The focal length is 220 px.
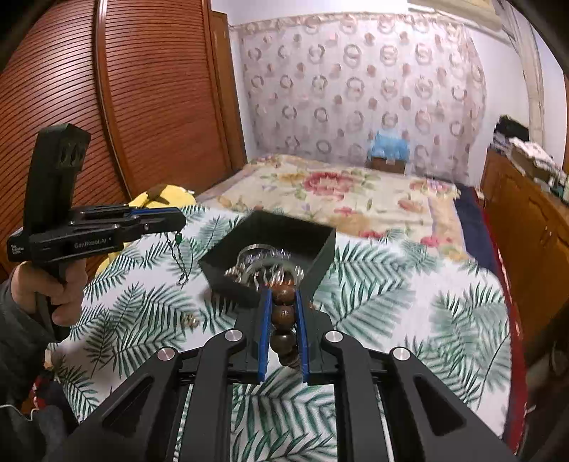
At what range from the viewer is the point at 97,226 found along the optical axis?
0.119 m

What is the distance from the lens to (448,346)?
173 mm

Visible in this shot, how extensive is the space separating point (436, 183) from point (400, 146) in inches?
28.63

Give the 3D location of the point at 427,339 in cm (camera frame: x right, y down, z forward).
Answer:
(16.3, 11.2, 18.9)

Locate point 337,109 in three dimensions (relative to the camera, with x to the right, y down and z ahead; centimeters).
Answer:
(49.1, -118.4, 169.1)

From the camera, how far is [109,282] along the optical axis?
31.6 cm

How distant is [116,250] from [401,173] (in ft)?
6.264

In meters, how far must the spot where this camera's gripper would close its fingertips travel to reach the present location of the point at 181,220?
0.125

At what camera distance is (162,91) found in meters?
0.767

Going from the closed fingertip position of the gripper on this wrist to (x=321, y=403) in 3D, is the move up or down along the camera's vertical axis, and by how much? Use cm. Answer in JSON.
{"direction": "down", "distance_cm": 11.7}

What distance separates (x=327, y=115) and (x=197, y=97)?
1.237m

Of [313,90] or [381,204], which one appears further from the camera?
[313,90]

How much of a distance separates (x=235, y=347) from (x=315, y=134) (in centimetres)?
216.1

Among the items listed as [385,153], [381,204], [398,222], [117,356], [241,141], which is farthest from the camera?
[241,141]

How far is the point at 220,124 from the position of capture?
3.945 feet

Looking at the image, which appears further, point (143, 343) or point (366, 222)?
point (366, 222)

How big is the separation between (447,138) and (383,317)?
197.6 centimetres

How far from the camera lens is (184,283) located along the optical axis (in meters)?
0.304

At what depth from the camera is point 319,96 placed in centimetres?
167.4

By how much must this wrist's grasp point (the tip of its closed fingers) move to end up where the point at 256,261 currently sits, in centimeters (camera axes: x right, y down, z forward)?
(-3.7, -0.8, 15.9)

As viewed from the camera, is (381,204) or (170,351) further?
(381,204)

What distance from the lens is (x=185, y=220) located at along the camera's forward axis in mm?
191

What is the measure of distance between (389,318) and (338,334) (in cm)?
18.5

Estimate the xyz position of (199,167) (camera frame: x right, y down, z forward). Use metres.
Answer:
(-0.484, -0.418, 1.147)

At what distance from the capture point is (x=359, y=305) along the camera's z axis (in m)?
0.244

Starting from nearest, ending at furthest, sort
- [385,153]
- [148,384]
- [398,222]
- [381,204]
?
1. [148,384]
2. [398,222]
3. [381,204]
4. [385,153]

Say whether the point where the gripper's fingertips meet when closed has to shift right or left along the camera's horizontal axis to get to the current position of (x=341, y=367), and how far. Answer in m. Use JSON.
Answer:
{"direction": "right", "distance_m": 0.019}
